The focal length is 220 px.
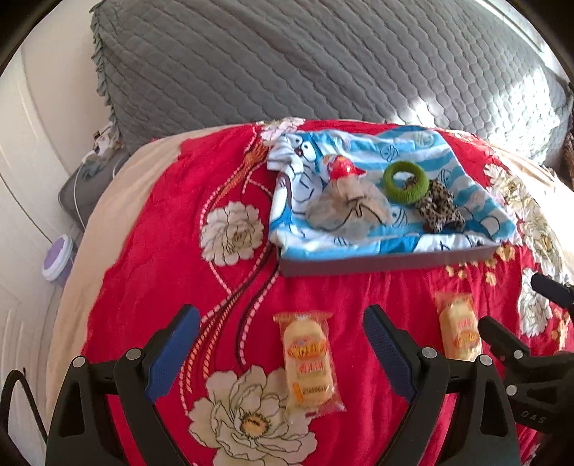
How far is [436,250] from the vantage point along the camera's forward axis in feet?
0.653

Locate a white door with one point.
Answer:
(22, 143)

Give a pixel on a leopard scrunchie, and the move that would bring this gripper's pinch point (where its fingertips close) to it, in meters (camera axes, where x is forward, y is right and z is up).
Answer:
(440,212), offset (0.104, 0.202, 0.078)

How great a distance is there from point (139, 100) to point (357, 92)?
0.580m

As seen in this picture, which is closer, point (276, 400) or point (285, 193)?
point (276, 400)

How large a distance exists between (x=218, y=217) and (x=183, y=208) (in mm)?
61

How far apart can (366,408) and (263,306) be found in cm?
14.4

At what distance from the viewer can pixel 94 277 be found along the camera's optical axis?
25.0 centimetres

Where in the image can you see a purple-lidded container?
[57, 258]

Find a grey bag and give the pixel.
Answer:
(83, 186)

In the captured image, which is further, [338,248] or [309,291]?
[309,291]

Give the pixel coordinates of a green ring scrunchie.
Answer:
(405,181)

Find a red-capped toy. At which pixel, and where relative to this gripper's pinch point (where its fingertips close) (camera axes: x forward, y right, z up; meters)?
(343, 169), offset (0.141, 0.077, 0.135)

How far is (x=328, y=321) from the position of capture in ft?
0.674

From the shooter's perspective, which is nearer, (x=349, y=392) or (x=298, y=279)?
(x=349, y=392)

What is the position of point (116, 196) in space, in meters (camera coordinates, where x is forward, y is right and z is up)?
(0.365, -0.358, 0.104)

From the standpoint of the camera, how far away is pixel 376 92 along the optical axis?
1.404 ft

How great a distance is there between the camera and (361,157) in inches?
13.04

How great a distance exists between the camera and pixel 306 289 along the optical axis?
0.750ft

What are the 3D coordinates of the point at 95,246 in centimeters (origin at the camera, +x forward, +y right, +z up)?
(28.8, -33.4, -0.2)

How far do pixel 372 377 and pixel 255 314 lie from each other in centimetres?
13.1

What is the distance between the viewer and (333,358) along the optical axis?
7.21 inches

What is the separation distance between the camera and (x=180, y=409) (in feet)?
0.502
